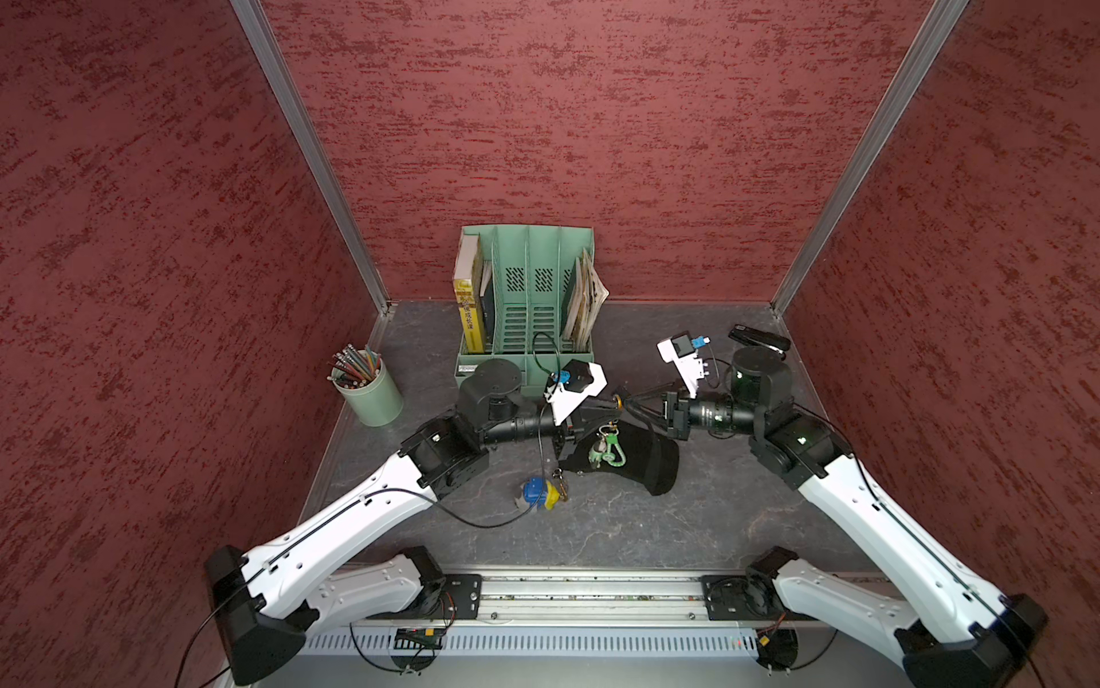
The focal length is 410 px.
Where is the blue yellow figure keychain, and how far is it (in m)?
(541, 495), 0.826 m
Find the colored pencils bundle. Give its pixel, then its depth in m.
(351, 368), 0.910 m
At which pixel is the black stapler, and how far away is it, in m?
(775, 346), 1.088 m
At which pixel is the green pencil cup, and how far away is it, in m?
(366, 386), 0.860 m
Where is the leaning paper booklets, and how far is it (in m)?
(590, 293), 0.953 m
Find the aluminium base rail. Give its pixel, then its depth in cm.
(523, 609), 74.9 cm
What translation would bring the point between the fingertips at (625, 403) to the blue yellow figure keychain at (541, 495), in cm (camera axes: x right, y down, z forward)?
-14.3, 20.9, 17.6
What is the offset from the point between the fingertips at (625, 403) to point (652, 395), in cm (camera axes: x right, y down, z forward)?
3.4, -1.6, -3.2
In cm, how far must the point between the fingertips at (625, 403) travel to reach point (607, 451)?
8.6
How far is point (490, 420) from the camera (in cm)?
49.8
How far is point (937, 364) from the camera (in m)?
0.747
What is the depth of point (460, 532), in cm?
82.8
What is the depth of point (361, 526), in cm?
43.2
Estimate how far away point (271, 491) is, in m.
0.797
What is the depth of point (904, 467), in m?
0.822
